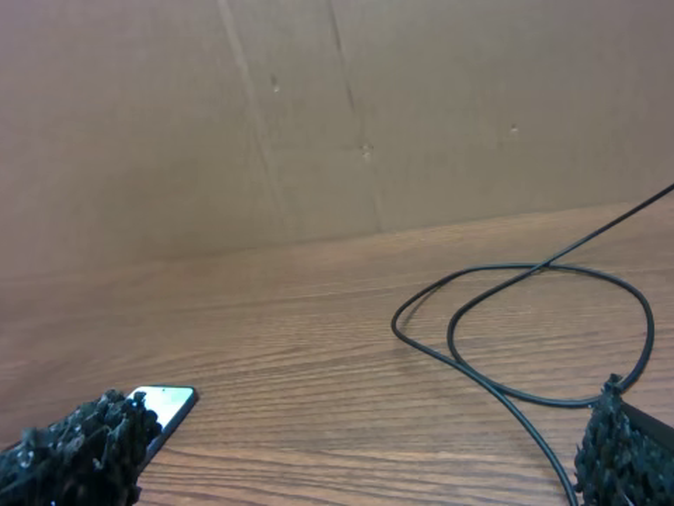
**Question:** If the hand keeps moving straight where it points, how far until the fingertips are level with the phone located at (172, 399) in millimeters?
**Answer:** 242 mm.

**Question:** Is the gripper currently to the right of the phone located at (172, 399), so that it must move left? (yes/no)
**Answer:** Yes.

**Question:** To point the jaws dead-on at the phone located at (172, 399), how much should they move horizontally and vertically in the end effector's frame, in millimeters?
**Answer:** Left by 179 mm, down by 219 mm.

